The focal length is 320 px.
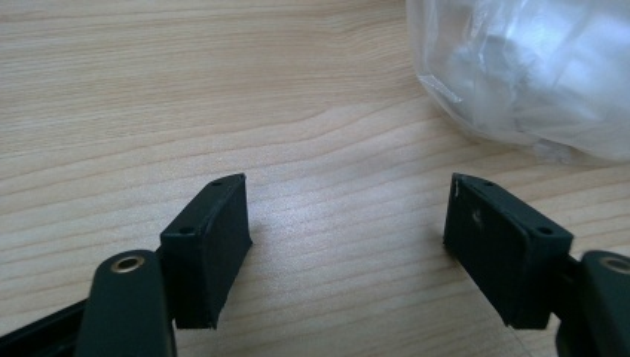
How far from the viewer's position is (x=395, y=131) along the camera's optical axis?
0.420 ft

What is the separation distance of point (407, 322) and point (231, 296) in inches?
2.09

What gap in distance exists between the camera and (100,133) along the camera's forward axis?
0.420 feet

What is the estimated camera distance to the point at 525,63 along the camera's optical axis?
0.092 metres

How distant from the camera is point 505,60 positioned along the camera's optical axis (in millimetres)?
94

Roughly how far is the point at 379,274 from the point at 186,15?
157 mm

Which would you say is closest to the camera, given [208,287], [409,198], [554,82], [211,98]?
[208,287]

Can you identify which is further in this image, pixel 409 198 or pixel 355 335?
pixel 409 198

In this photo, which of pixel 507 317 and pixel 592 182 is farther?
pixel 592 182

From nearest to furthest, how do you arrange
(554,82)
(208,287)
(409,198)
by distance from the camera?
(208,287) → (554,82) → (409,198)

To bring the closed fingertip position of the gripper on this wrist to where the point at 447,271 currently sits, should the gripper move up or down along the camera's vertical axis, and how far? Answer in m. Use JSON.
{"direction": "down", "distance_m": 0.022}

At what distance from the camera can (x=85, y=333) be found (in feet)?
0.151

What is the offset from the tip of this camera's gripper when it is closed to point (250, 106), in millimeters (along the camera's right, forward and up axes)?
(-37, 21, 38)

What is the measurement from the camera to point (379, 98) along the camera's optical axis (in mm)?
137

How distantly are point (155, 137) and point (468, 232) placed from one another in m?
0.116

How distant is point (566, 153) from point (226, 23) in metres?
0.162

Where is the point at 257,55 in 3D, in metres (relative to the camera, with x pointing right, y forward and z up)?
(-0.027, 0.150, 0.057)

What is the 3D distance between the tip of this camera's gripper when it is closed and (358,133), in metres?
0.030

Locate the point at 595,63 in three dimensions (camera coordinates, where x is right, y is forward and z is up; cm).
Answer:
(7.9, 9.0, 3.3)

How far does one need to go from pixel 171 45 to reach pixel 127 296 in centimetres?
13.6

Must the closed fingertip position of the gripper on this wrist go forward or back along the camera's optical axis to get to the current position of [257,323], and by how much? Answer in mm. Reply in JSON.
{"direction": "back", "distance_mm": 20}

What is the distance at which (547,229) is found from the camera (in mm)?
64

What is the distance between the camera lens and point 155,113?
0.436 feet

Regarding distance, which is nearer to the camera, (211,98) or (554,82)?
(554,82)

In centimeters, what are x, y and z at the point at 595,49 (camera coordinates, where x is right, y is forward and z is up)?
(7.8, 9.0, 3.6)

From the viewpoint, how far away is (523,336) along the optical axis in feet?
0.295

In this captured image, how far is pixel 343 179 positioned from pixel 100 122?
4.01 inches
